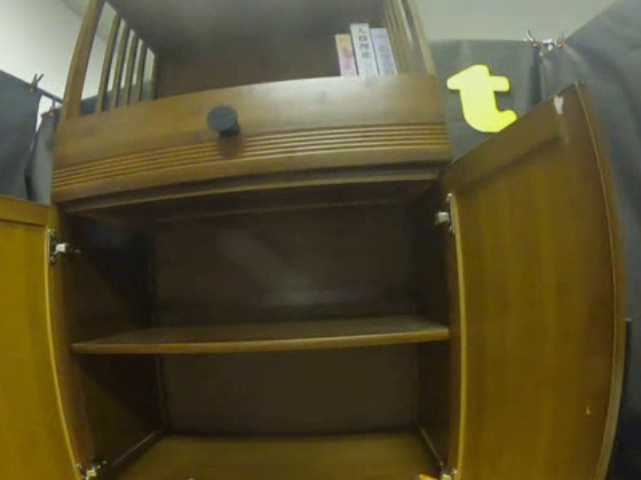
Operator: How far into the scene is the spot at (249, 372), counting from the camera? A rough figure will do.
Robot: Estimated at 861 mm.
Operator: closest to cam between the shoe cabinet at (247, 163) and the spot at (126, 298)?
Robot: The shoe cabinet at (247, 163).
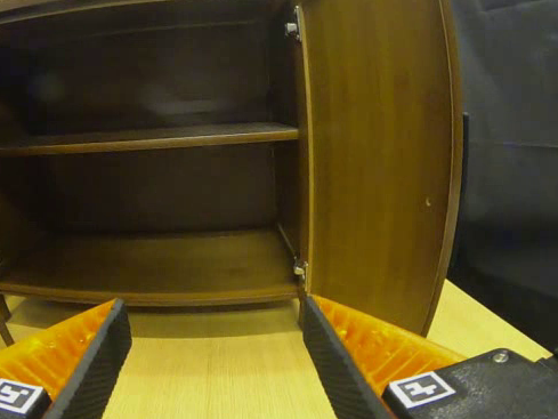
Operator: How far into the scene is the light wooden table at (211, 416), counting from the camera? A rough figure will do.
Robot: Estimated at 409 mm.
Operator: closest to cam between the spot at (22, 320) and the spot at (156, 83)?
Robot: The spot at (22, 320).
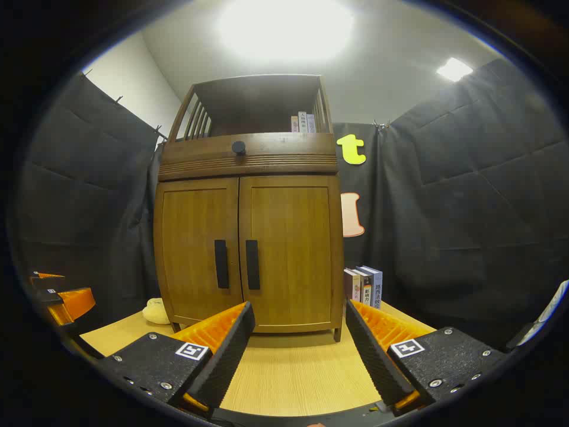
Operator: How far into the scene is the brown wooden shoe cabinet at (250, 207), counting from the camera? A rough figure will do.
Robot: Estimated at 527 mm.
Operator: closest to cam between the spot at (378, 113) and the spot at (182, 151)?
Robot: The spot at (182, 151).
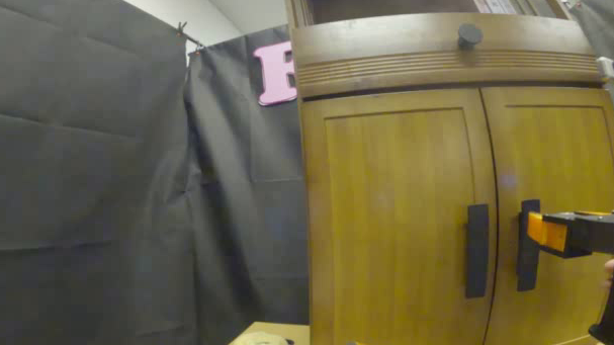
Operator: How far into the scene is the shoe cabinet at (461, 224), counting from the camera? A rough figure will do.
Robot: Estimated at 497 mm.
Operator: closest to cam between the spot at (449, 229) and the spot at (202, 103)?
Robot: The spot at (449, 229).
